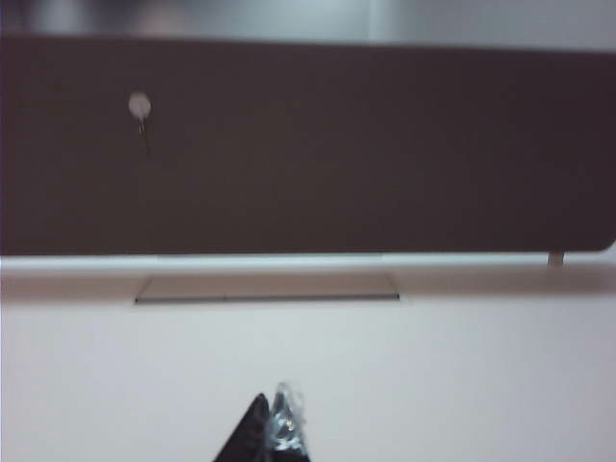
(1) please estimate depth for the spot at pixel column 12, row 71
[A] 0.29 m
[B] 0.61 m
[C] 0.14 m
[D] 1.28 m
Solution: B
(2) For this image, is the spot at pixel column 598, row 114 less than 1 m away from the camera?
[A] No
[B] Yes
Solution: B
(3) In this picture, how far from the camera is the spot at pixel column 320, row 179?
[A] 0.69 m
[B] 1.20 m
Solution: A
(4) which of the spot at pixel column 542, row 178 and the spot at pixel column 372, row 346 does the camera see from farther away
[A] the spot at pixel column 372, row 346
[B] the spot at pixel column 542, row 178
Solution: B
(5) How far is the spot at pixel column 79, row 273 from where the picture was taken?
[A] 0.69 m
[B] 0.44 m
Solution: A
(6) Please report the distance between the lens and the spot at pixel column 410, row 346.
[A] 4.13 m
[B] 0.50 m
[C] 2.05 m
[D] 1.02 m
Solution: B
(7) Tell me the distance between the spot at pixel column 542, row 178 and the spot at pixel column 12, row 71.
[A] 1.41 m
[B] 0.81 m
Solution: B
